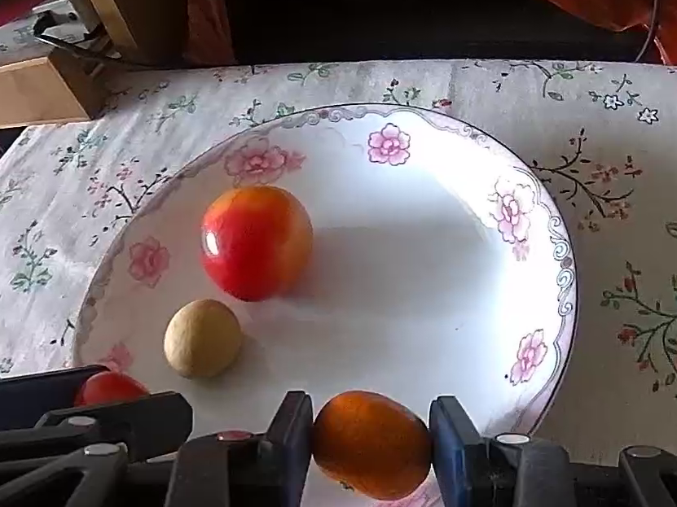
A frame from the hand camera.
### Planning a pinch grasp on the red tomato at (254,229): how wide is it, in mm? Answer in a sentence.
In reality, the red tomato at (254,229) is 41 millimetres wide.

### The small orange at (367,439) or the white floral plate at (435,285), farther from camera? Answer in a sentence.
In terms of distance to the camera, between the small orange at (367,439) and the white floral plate at (435,285) the larger belongs to the white floral plate.

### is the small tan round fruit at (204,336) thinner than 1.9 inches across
yes

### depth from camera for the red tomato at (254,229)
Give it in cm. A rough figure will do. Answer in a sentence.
The red tomato at (254,229) is at a depth of 21 centimetres.

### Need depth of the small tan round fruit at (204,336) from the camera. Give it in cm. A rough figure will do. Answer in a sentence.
The small tan round fruit at (204,336) is at a depth of 21 centimetres.

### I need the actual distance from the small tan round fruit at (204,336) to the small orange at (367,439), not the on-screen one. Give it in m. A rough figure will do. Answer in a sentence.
The distance of the small tan round fruit at (204,336) from the small orange at (367,439) is about 0.10 metres.

